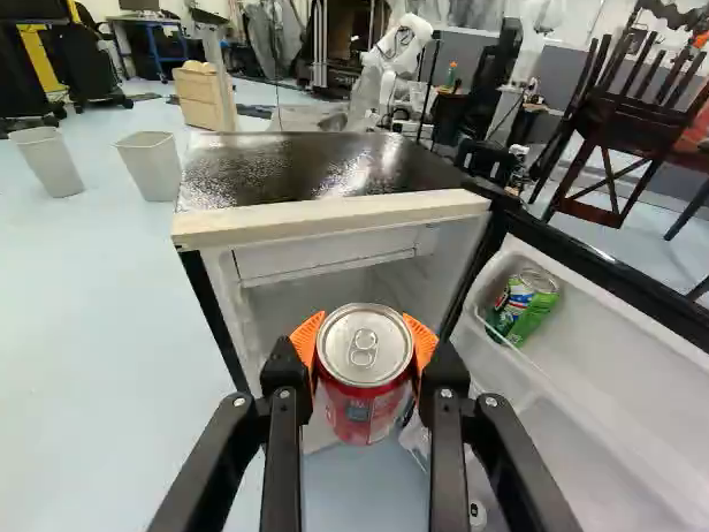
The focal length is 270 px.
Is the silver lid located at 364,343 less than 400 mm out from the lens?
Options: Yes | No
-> Yes
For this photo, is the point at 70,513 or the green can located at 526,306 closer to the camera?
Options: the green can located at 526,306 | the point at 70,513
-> the green can located at 526,306
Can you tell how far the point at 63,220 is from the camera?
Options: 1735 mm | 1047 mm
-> 1735 mm
